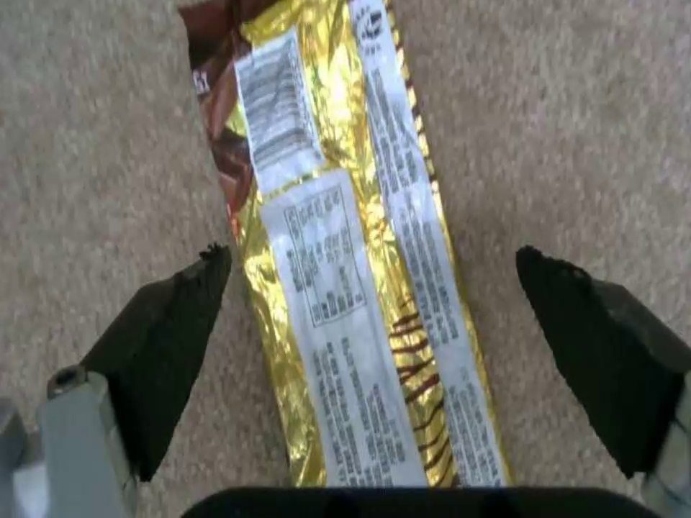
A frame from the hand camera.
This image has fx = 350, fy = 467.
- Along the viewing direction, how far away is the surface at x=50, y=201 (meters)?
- It's about 0.135m away.
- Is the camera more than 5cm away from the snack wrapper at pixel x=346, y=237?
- yep
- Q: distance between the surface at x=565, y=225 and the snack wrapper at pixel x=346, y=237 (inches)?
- Close to 3.3in.
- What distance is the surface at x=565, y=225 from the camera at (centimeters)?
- The depth is 13.2cm.
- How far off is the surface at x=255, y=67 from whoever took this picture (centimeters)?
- Maybe 13.3cm.
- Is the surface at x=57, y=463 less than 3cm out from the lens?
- nope
